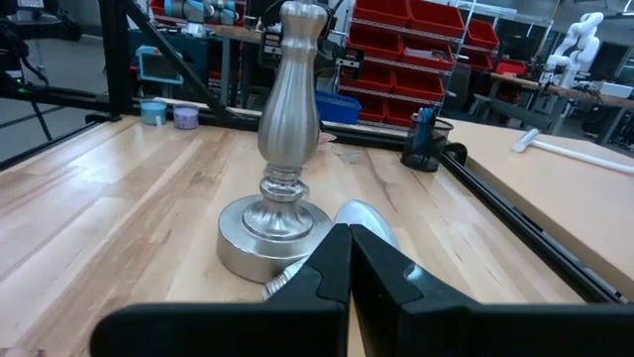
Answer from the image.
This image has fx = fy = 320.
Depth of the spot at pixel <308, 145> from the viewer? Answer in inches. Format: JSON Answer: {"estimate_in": 12.0}
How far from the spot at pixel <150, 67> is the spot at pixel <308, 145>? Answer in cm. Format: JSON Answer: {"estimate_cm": 240.8}
